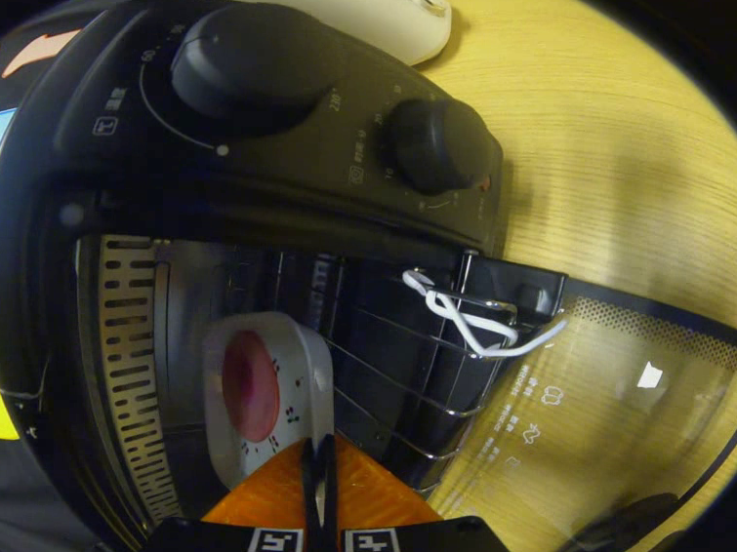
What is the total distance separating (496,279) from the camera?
0.119 metres

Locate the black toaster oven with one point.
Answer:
(240,208)

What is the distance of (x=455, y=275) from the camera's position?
0.428 feet

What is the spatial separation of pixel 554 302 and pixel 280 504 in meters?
0.123

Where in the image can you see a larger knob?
(254, 66)

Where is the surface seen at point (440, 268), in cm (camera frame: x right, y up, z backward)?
(2.9, 0.4, -12.5)

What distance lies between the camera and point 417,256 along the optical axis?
0.112 m

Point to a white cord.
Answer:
(475, 321)

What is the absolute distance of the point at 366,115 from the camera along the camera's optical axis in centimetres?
8.2

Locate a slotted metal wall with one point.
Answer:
(130, 375)

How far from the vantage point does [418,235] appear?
4.22 inches

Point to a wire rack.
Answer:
[397, 365]

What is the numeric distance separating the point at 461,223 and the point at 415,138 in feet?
0.147

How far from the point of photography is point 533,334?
0.103 metres

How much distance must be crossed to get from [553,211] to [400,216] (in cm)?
8.8

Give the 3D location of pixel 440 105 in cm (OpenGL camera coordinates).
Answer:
(2.4, 6.2, -8.3)

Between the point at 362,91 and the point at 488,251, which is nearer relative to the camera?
the point at 362,91

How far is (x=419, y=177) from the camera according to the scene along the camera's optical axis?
94mm

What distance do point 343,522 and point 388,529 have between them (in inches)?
0.75

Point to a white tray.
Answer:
(266, 395)

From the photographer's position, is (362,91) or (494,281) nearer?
(362,91)

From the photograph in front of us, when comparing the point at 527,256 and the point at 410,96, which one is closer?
the point at 410,96

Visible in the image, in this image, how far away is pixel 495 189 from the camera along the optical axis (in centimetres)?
13.0
